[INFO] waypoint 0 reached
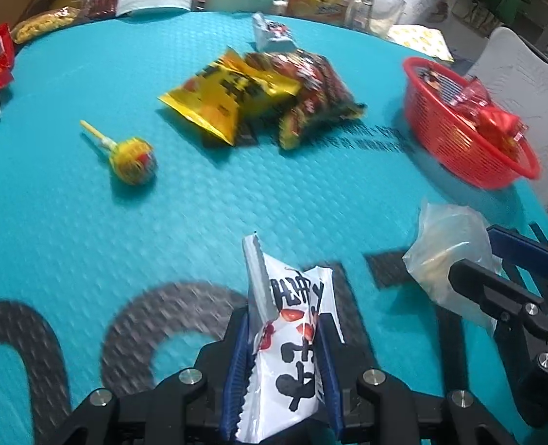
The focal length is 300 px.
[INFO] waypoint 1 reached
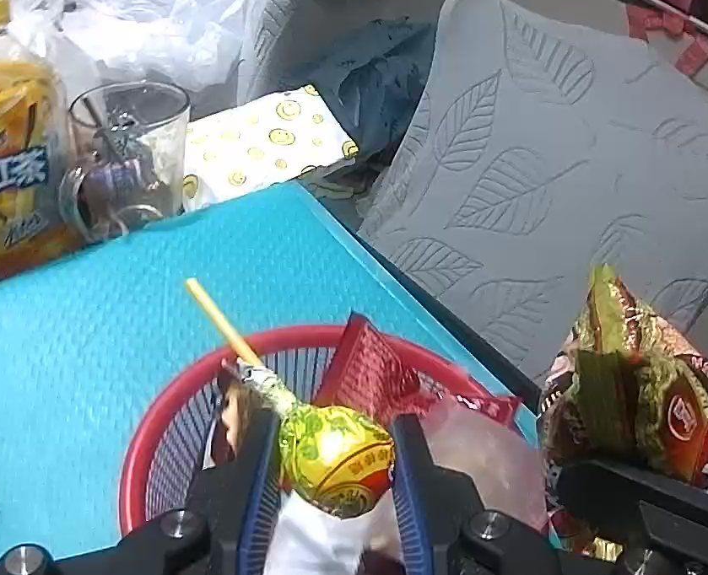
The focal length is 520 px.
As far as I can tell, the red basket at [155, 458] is 192 millimetres from the camera.
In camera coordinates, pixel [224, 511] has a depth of 83 millimetres.
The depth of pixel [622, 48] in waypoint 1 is 500 millimetres.
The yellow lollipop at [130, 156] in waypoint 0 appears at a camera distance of 138 millimetres.
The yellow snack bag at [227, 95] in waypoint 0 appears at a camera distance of 173 millimetres.
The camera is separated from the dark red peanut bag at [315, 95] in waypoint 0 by 186 millimetres.
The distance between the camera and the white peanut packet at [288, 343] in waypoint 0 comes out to 92 millimetres.
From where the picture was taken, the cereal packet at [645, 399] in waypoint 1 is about 87 millimetres away.
